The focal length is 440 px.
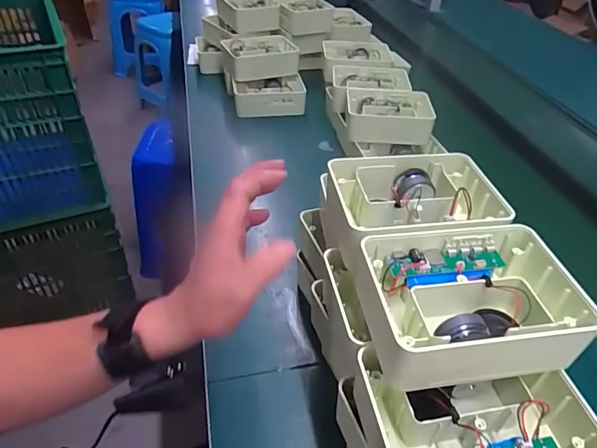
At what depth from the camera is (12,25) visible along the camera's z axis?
125.7 cm

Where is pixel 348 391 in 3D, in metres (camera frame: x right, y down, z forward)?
(0.040, 0.132, 0.336)

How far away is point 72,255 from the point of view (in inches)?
49.27

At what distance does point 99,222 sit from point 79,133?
0.252 meters

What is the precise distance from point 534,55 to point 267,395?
5.450ft

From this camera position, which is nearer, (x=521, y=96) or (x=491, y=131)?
(x=491, y=131)

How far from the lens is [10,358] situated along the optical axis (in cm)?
36.1

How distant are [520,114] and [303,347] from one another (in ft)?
4.083

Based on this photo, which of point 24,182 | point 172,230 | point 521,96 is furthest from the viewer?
point 172,230

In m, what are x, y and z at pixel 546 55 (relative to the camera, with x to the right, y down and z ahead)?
(0.896, -0.605, 1.568)

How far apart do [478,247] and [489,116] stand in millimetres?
700

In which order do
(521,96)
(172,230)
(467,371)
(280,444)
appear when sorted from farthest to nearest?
(172,230) → (521,96) → (280,444) → (467,371)

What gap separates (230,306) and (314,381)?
0.178 meters

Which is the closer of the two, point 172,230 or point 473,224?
point 473,224

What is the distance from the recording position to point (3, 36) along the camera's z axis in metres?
1.260

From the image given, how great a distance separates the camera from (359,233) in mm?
330

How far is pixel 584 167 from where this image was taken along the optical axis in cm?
135.1

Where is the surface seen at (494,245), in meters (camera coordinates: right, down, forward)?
(0.159, 0.017, 0.346)

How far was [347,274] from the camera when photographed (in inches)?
15.06

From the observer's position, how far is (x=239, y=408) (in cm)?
42.3

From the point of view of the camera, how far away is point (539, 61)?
1.573m

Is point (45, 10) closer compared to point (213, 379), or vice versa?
point (213, 379)

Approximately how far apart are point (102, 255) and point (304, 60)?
0.770 m
